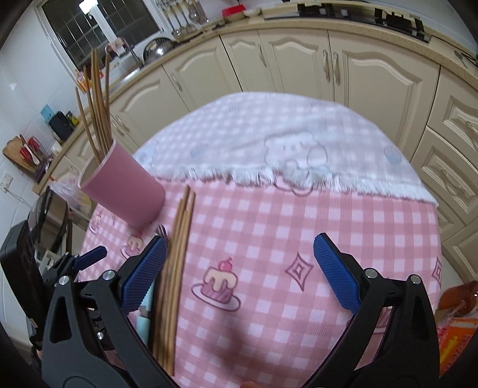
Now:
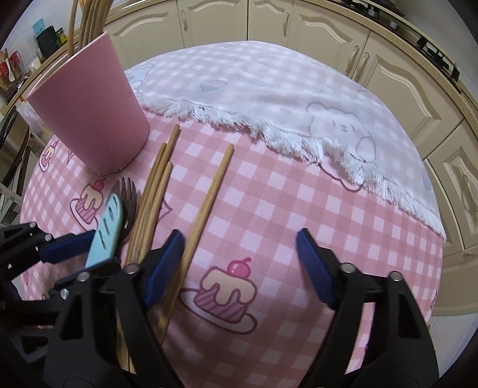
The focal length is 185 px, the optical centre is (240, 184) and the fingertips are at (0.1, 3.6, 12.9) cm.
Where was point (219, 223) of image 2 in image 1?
[211, 240]
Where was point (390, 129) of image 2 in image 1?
[344, 126]
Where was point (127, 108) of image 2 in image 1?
[144, 185]
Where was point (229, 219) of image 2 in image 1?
[217, 236]
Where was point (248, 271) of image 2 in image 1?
[230, 266]
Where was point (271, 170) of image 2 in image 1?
[239, 199]
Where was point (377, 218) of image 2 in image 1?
[331, 209]
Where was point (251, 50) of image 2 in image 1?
[223, 107]
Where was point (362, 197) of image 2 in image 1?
[314, 197]
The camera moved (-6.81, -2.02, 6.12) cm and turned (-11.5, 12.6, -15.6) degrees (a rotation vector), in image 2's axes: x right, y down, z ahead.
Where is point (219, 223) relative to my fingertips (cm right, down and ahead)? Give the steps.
In image 1: (211, 240)
Lens distortion: small
Corrected for the turn = (211, 240) rotated by (11.5, -12.6, 15.6) degrees = (160, 188)
Shift in x = 160 - 219 = -59 px
Pixels from centre = 160 - 240 = -80 px
Depth = (focal length × move right - pixels from centre × move ahead) / shift = (185 × (-6.81) - (-80) × 6.12) / (-59) = (-1259.85 - (-489.6)) / (-59) = -770.25 / (-59) = 13.1 cm
Right of the camera = (x - centre x) × depth / focal length = (219 - 240) × 13.1 / 185 = -1.5 cm
Down from the camera = (y - centre y) × depth / focal length = (223 - 184) × 13.1 / 185 = 2.8 cm
Offset = (right, down, depth) - fingertips = (-1.5, 2.8, 13.1) - (0.1, 3.6, 12.9) = (-1.6, -0.8, 0.2) cm
Between the fingers? yes
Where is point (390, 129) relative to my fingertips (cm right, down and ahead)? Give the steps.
In image 1: (344, 126)
Lens distortion: too large to triangulate
Depth ≈ 16.3 cm
Right of the camera ≈ 18.2 cm
Down from the camera ≈ -6.7 cm
Offset = (right, down, depth) - fingertips = (18.2, -6.7, 16.3) - (0.1, 3.6, 12.9) = (18.1, -10.3, 3.4) cm
Between the fingers? no
